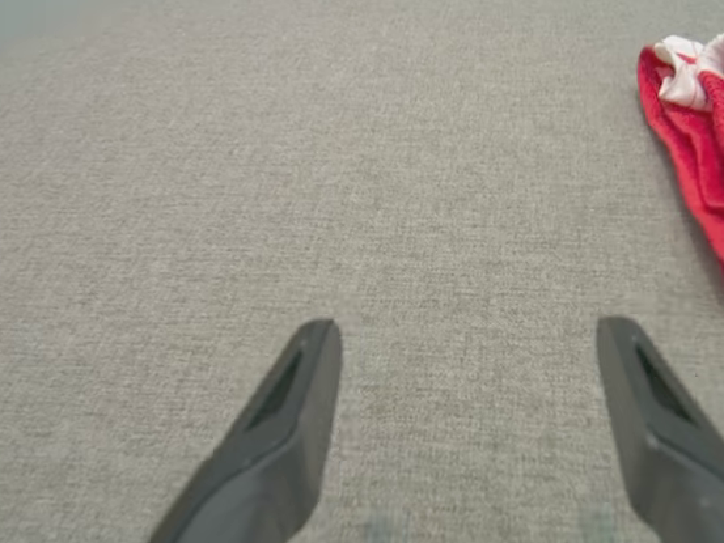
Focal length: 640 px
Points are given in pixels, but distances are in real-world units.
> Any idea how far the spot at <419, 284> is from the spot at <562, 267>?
Best guess: 4.2 centimeters.
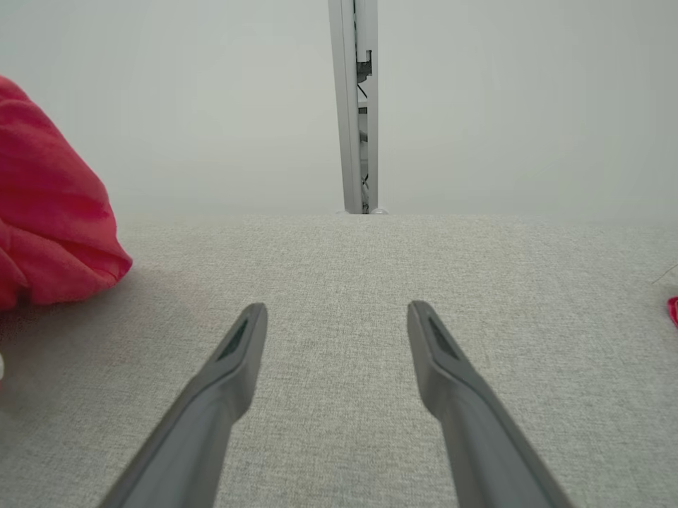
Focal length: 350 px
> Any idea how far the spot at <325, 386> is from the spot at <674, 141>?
Best guess: 69.3 centimeters.
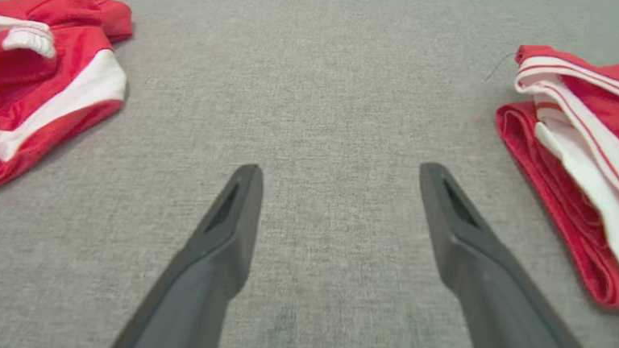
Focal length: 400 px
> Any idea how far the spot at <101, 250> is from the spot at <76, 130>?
Best guess: 8.2 centimeters.
